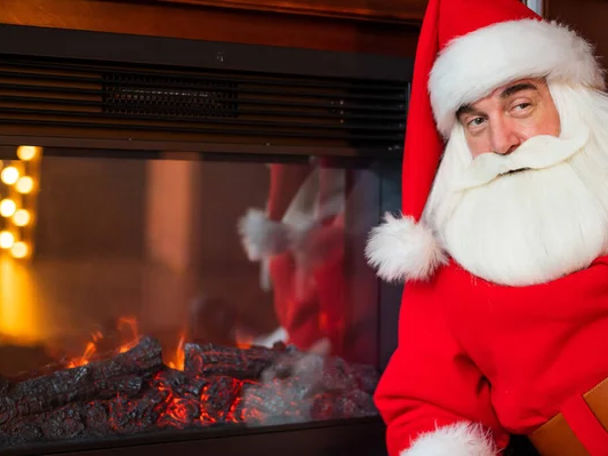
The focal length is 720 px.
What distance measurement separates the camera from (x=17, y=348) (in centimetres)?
147

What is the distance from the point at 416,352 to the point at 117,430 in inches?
25.2

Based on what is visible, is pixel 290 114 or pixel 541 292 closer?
pixel 541 292

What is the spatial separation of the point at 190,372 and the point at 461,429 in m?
0.62

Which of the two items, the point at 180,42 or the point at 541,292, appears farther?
the point at 180,42

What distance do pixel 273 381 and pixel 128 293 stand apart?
37 cm

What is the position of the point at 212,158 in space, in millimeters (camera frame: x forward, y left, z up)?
(1521, 194, 147)

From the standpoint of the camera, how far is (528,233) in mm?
1118

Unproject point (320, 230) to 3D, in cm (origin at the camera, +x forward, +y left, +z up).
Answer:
(166, -4, -1)

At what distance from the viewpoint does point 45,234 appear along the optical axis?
147 centimetres

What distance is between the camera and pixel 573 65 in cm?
121

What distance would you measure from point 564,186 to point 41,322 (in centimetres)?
105

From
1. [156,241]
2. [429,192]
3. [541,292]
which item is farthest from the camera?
[156,241]

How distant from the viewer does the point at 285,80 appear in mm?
1493

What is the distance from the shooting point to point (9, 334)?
1462mm

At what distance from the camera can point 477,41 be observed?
1.21 m

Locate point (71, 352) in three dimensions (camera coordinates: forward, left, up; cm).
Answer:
(150, 48, -26)

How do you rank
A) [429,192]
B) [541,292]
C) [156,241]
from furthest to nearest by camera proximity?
[156,241]
[429,192]
[541,292]

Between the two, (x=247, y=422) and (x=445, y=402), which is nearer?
(x=445, y=402)

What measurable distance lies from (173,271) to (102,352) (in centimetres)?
22

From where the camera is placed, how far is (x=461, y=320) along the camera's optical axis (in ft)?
3.95

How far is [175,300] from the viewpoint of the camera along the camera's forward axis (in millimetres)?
1561

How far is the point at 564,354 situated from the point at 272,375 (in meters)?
0.69
